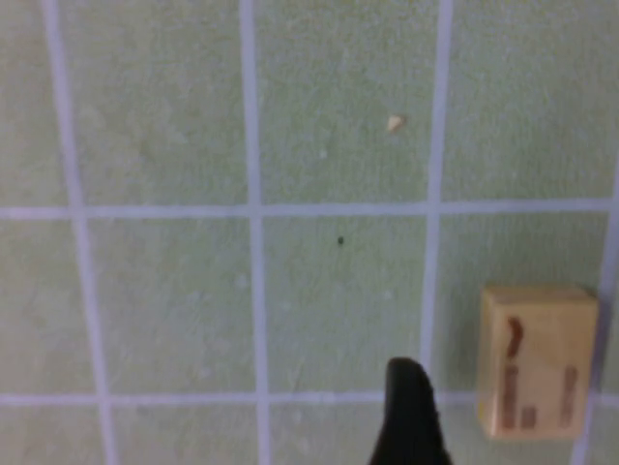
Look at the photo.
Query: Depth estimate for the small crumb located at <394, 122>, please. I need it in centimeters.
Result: About 13.0 cm
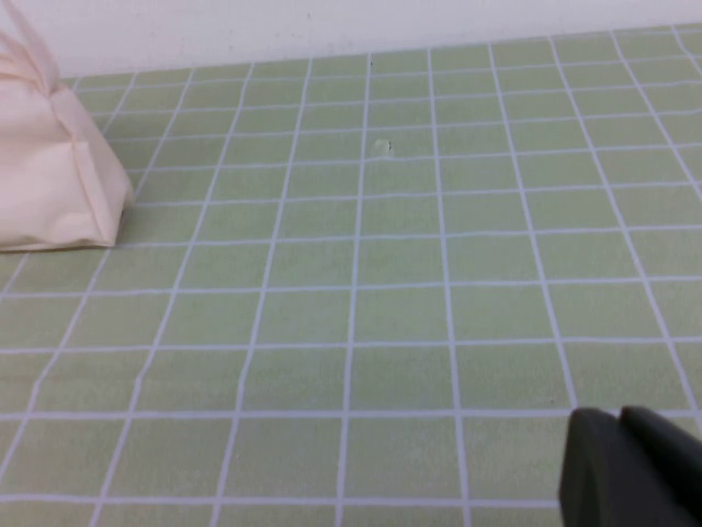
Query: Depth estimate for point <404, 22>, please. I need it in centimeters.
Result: About 51.4 cm
